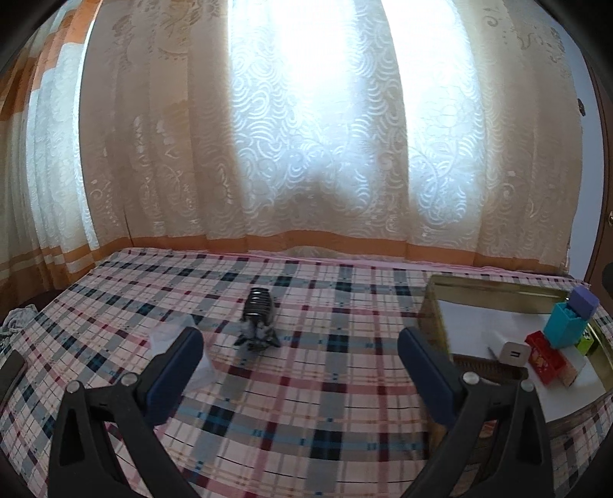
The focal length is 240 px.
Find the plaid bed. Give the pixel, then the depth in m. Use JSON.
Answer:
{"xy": [307, 383], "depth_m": 0.181}

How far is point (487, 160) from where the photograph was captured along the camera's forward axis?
0.261 metres

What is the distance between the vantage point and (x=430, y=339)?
0.606 ft

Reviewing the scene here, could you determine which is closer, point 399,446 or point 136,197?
point 399,446

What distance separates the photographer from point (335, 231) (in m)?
0.392

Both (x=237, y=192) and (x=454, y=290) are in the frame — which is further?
(x=237, y=192)

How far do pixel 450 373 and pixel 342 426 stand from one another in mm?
114

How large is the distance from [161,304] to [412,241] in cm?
40.5

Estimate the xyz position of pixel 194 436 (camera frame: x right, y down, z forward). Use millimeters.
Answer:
(-79, 131, 127)

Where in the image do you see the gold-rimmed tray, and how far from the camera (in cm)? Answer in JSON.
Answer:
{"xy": [498, 289], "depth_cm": 21.7}

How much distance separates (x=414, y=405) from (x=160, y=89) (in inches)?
22.39

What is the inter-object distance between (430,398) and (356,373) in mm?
129

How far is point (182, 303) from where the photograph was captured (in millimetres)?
283

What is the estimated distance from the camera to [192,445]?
12.0cm

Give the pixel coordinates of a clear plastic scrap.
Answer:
[169, 331]

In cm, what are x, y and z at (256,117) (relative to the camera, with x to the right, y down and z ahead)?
(-6.4, -21.3, 29.4)

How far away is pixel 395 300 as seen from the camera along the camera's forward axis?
0.928 feet

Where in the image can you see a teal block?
(566, 325)

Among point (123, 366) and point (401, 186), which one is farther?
point (401, 186)

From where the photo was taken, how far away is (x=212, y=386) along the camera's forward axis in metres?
0.173

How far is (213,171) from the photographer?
347mm
